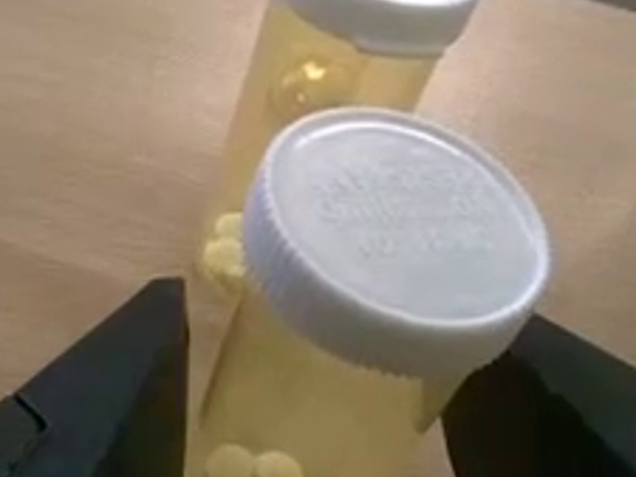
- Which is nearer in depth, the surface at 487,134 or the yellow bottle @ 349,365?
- the yellow bottle @ 349,365
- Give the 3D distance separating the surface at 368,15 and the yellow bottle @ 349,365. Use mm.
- 46 mm
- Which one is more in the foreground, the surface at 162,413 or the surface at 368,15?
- the surface at 162,413
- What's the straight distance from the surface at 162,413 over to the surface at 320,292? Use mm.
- 23 mm
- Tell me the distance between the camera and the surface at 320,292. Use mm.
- 69 mm
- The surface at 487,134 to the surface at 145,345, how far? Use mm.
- 131 mm
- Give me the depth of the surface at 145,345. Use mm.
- 84 mm
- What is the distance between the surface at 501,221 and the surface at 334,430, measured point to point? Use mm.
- 23 mm
